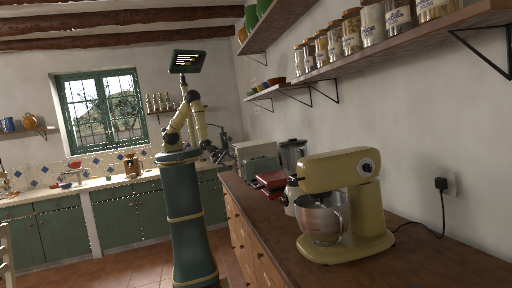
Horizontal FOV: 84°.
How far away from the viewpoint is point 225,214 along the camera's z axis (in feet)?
12.032

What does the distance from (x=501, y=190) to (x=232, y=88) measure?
3.664 metres

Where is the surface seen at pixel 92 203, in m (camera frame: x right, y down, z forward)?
(-1.907, 0.694, 3.323)

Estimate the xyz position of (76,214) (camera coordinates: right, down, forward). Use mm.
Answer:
(-2048, 805, 3251)

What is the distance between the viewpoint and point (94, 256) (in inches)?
131.00

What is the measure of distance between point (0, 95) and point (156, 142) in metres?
1.911

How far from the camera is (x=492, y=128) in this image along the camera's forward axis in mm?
810

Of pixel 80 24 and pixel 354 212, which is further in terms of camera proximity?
pixel 80 24

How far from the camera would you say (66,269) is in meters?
3.177

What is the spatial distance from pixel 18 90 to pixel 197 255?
3.255m

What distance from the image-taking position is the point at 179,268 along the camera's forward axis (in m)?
2.111

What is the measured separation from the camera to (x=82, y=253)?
3.293 m

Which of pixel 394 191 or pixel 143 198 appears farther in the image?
pixel 143 198

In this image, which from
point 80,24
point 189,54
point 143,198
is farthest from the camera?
point 143,198

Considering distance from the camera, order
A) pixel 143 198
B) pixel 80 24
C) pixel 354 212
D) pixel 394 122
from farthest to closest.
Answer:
pixel 143 198 > pixel 80 24 > pixel 394 122 > pixel 354 212

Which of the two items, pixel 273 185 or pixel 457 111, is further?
pixel 273 185

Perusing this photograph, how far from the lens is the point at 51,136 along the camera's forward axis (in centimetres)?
367.6

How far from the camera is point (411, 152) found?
3.680 ft

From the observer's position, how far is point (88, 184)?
342.1 cm

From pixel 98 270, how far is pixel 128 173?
1077 millimetres

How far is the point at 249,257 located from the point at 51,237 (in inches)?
104.46

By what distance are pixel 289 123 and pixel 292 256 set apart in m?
1.475

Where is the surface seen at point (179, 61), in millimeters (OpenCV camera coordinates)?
(-538, -580, 2004)
